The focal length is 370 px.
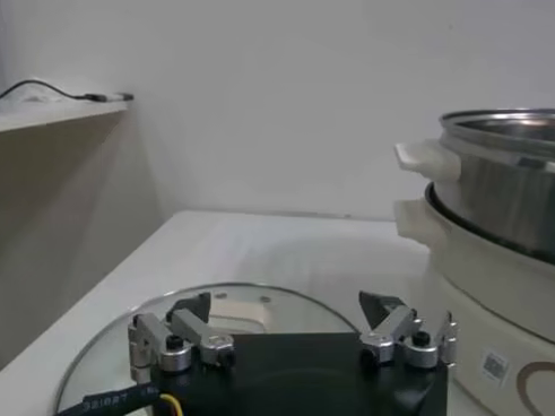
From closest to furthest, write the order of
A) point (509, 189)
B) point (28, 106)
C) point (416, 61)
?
point (509, 189) → point (28, 106) → point (416, 61)

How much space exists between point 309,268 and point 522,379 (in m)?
0.291

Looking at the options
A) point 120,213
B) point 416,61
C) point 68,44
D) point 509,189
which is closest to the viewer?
point 509,189

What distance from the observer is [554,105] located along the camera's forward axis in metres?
0.585

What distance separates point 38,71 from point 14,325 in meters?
0.635

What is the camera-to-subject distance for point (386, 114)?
627 mm

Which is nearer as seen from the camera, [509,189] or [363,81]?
[509,189]

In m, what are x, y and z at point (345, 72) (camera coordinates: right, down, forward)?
(0.111, -0.222, 0.614)

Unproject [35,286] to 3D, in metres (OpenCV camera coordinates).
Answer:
(-0.575, 0.186, 0.856)

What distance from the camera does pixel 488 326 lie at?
280mm

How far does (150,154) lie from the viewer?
0.709 metres

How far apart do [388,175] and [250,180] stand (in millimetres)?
249

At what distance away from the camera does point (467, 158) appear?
278 mm

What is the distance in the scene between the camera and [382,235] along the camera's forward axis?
621 mm

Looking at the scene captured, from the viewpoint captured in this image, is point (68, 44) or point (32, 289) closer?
point (68, 44)

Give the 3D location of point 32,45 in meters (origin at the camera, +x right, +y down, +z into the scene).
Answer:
(-0.456, -0.301, 0.673)

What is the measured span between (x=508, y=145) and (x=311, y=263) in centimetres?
33.1

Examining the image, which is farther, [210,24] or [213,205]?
[213,205]

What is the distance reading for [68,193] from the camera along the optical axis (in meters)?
0.760

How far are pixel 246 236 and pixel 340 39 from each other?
35.2cm

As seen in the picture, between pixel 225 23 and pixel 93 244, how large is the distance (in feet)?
1.741

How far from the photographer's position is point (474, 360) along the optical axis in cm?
29.3

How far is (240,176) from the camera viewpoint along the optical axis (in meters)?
0.700
